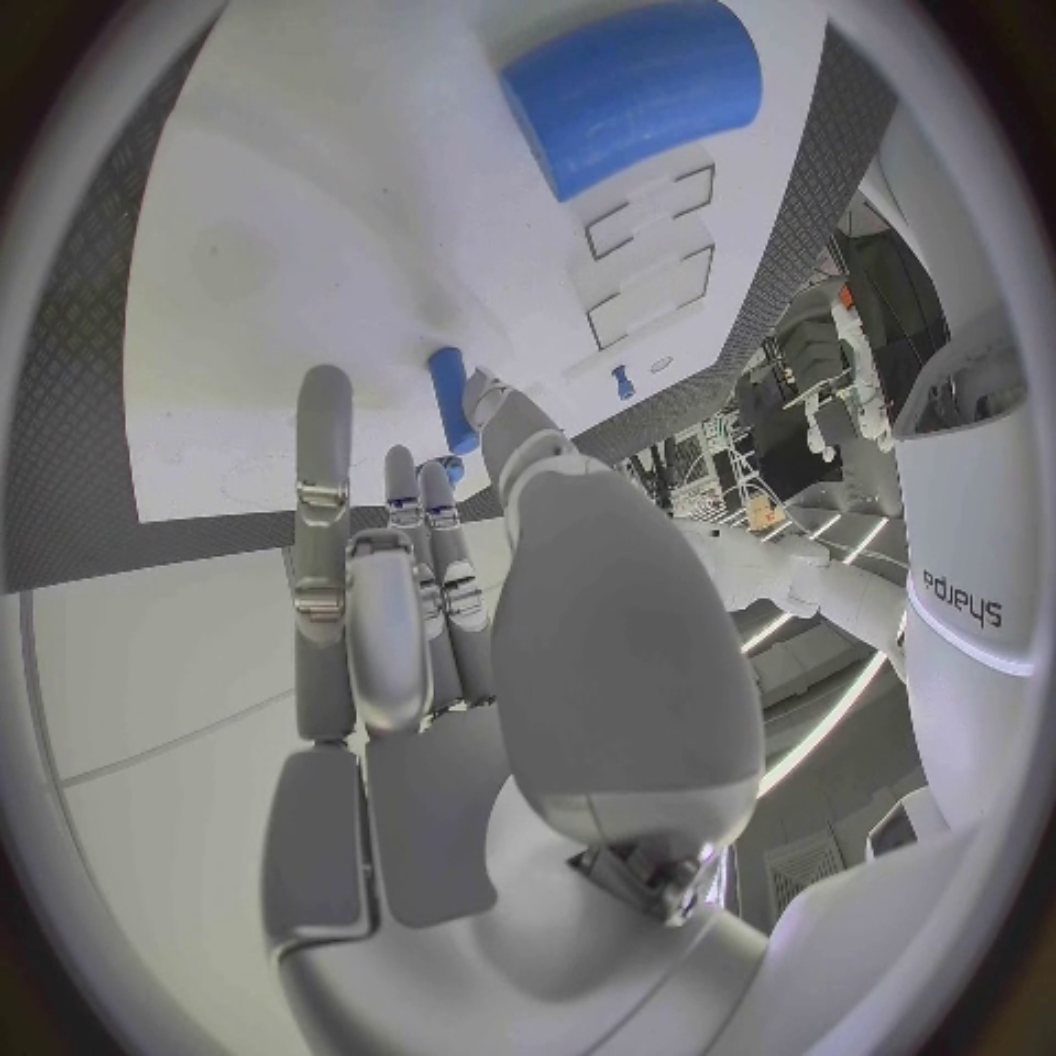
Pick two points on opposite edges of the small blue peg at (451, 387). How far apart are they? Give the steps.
Real size ≈ 4.6 cm
Edge pixels: (441, 347), (467, 452)
Size in pixels = √((467 - 441)² + (452 - 347)²) = 108 px
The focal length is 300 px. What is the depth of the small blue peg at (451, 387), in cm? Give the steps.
Distance = focal length × real size / size in pixels = 300 × 4.6 / 108 = 12.8 cm
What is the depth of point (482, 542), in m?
1.239
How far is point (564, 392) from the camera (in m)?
0.227
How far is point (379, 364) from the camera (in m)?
0.124
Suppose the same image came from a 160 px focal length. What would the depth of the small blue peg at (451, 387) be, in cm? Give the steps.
Distance = focal length × real size / size in pixels = 160 × 4.6 / 108 = 6.8 cm
